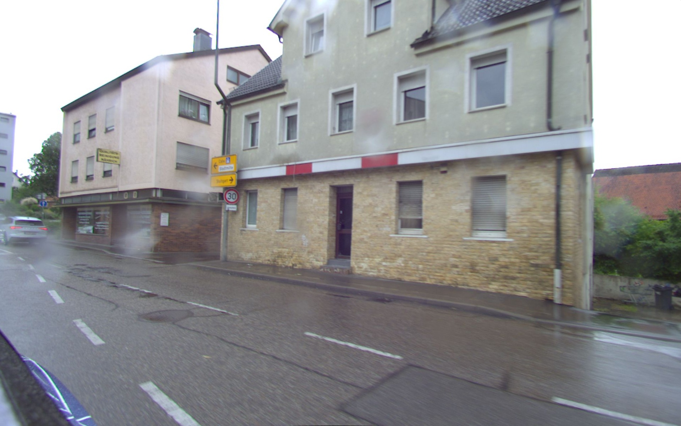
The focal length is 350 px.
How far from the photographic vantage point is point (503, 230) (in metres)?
8.44

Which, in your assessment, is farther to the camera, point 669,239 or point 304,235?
point 669,239

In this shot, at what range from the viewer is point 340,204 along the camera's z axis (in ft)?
38.4

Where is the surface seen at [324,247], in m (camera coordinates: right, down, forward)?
(-0.33, 1.11, 11.38)

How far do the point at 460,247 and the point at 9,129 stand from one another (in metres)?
81.5

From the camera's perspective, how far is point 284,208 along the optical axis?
1284 centimetres

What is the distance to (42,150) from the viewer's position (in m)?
42.8

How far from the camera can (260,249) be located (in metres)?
13.2

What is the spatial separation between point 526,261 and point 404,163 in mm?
3723

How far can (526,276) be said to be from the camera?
7.92 m

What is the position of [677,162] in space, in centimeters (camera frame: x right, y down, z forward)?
(3341, -464, 3457)

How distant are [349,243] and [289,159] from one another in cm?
362

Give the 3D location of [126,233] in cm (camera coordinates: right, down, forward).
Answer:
(-1177, 117, 1996)

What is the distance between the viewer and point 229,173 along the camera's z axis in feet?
44.5

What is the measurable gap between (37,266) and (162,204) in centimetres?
668

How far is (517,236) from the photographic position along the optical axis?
26.5ft

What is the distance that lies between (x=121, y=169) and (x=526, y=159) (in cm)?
2027

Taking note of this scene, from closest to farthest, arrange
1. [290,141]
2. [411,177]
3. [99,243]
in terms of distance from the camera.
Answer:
[411,177] < [290,141] < [99,243]

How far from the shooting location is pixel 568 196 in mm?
7538

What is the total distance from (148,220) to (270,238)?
9.42 metres

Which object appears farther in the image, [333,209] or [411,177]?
[333,209]

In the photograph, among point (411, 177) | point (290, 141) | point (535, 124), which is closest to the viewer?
point (535, 124)

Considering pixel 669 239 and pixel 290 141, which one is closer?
pixel 290 141
